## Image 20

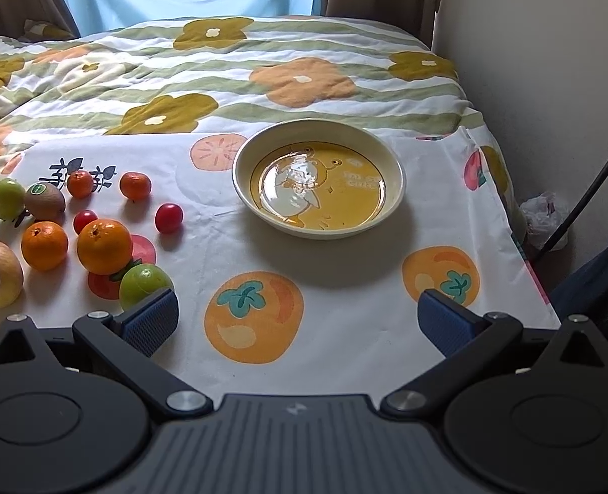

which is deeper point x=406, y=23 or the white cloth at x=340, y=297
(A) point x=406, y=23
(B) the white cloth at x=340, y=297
A
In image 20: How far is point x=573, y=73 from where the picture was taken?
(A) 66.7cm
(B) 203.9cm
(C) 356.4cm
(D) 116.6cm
A
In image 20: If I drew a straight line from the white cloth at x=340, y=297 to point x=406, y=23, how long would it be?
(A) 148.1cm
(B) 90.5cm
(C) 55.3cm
A
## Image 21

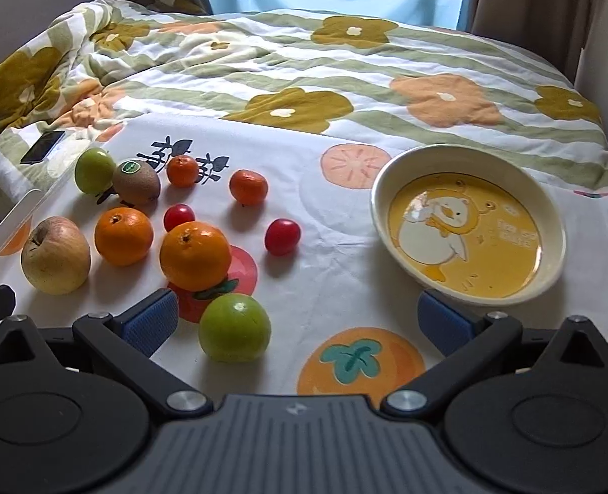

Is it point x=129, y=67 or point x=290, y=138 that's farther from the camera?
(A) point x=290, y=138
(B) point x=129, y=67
B
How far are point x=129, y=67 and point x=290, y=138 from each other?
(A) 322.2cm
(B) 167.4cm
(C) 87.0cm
C
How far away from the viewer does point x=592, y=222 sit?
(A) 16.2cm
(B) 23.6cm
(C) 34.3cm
C
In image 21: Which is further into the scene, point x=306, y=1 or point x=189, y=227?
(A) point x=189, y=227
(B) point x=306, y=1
B
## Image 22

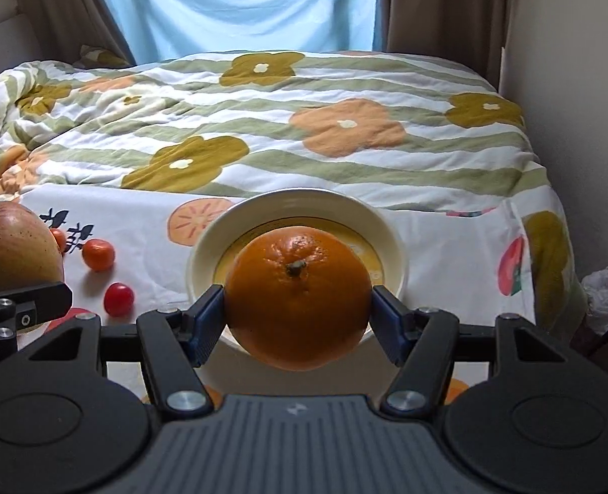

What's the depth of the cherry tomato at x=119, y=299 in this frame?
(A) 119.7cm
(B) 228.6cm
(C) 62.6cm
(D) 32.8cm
D
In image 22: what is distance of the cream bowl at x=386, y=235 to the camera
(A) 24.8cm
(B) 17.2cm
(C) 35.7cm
C
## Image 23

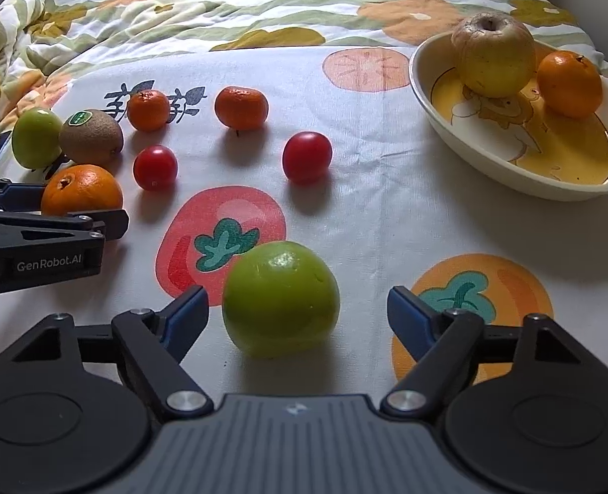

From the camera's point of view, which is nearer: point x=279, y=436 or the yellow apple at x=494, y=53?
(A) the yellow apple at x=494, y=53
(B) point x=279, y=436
B
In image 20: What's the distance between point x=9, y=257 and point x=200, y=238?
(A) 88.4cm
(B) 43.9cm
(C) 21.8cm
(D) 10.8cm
C
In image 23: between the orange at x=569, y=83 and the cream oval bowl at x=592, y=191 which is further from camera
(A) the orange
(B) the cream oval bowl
A
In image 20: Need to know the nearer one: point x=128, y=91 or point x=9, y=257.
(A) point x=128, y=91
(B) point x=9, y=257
B
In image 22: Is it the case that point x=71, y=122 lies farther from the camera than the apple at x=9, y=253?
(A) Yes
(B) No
A
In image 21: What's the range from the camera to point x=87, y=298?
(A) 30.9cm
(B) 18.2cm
A
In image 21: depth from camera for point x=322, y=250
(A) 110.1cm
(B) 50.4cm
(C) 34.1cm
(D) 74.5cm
C
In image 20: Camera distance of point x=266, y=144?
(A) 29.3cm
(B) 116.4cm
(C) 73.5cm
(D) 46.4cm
D
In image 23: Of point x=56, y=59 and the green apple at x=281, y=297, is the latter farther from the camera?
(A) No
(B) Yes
A
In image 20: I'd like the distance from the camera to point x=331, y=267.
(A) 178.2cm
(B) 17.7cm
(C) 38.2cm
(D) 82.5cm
C
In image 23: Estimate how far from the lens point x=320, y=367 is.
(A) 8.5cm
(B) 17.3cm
B
